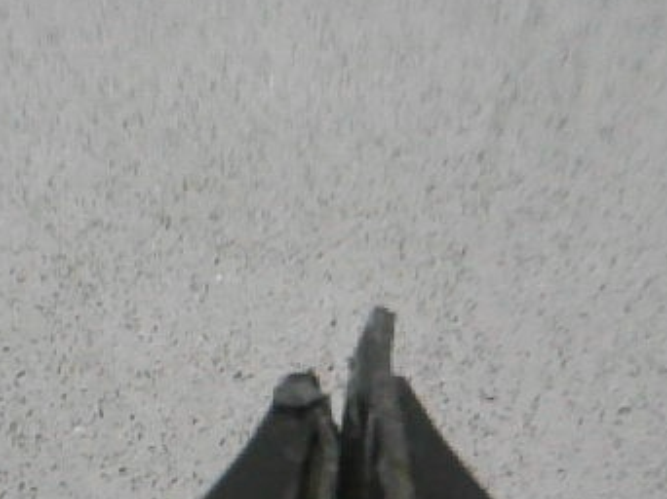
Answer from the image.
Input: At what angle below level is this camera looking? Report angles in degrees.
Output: 50
